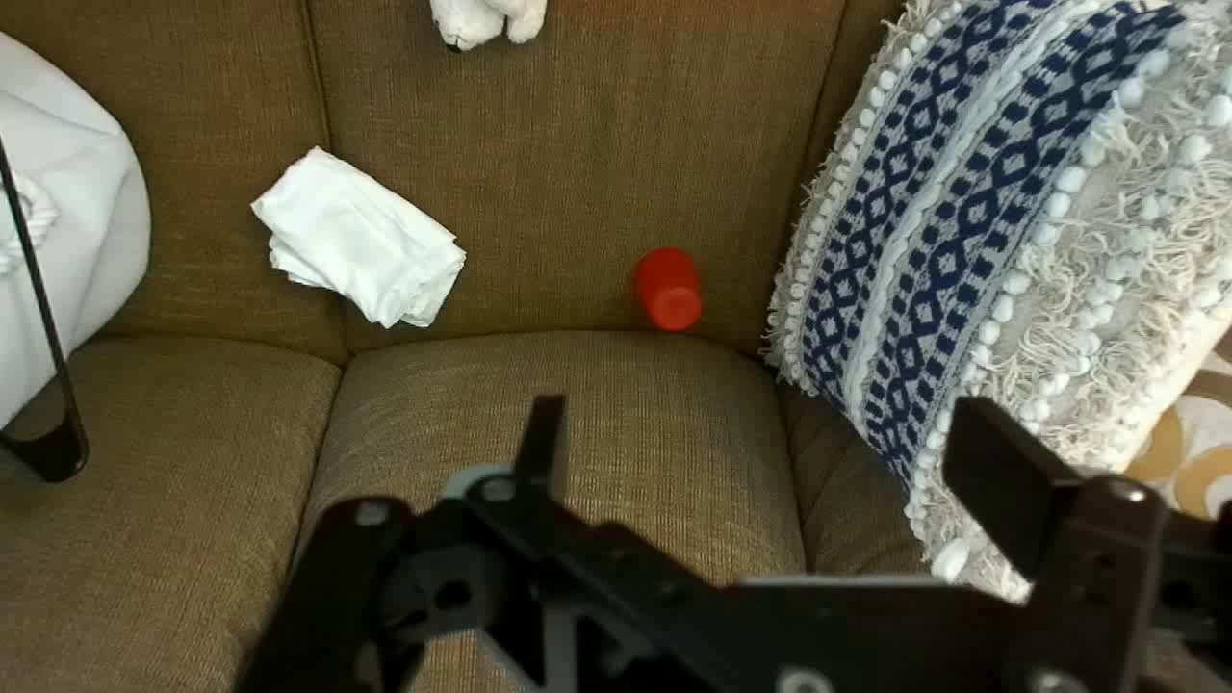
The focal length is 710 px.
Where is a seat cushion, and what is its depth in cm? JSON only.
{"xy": [678, 441], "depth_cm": 74.3}
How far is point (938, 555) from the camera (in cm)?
56.2
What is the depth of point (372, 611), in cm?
8.8
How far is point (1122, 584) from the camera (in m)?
0.09
